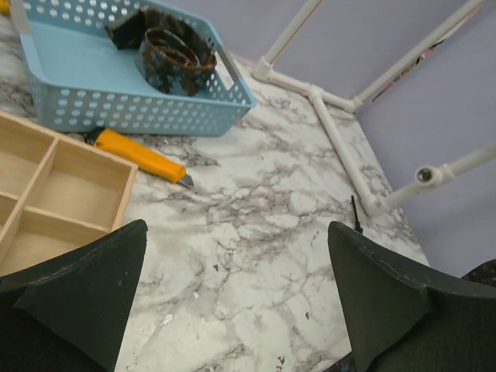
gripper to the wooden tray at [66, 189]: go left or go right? Confirmed: left.
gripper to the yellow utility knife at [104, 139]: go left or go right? Confirmed: left.
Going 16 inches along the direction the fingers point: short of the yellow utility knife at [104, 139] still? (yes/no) No
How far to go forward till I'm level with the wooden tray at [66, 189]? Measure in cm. It's 12.5 centimeters.
